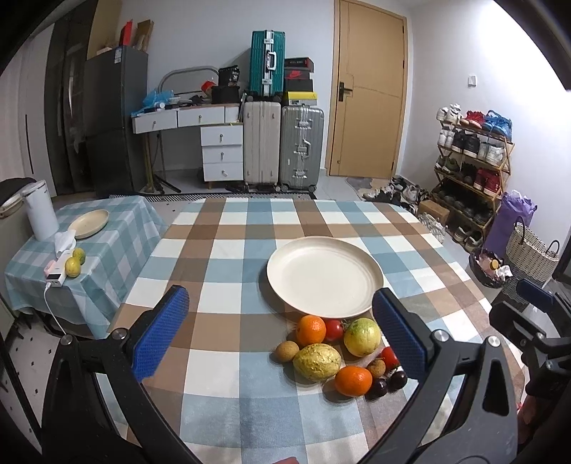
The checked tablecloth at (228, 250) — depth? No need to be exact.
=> 43 centimeters
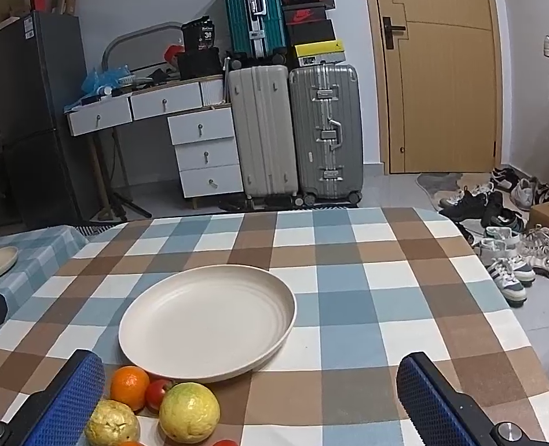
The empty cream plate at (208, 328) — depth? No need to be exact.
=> 38 centimeters
